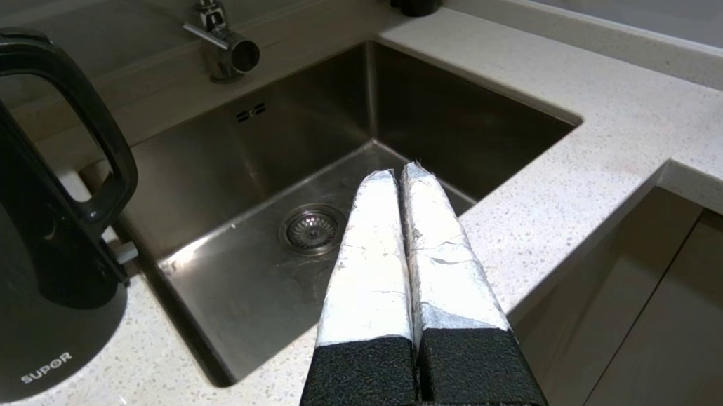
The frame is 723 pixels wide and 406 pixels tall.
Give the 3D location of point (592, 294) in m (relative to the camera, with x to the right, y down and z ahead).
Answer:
(0.353, 0.140, 0.699)

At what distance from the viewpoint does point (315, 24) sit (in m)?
0.782

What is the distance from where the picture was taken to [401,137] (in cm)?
84.0

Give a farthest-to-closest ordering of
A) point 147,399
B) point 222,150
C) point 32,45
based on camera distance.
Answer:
1. point 222,150
2. point 147,399
3. point 32,45

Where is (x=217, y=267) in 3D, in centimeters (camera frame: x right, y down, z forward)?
(-22.0, 9.9, 69.9)

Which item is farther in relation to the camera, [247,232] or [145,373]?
[247,232]

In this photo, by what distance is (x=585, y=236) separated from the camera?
0.412 m

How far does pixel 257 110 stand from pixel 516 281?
19.03 inches

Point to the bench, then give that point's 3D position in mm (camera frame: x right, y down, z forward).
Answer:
[608,111], at (299, -110, 553)

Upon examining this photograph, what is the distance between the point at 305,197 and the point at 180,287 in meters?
0.257

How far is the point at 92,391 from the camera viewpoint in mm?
341

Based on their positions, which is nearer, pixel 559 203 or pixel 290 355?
pixel 290 355

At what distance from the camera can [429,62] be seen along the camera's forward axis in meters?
0.701

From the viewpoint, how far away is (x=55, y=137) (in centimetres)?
58.8

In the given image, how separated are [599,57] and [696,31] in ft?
0.366

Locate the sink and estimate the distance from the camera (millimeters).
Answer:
[328,160], 860 millimeters

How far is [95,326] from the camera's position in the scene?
362 mm

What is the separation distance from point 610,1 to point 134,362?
71.4 cm

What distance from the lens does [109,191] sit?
355 millimetres
